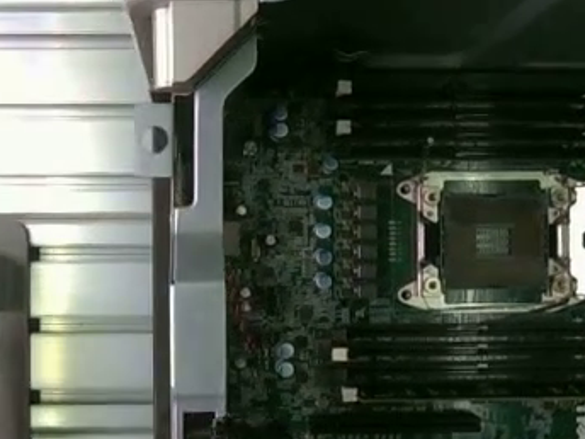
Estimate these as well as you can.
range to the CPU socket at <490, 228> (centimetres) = 36
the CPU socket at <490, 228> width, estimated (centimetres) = 8
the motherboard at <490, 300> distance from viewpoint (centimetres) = 36
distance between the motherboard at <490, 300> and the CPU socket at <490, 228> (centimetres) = 4
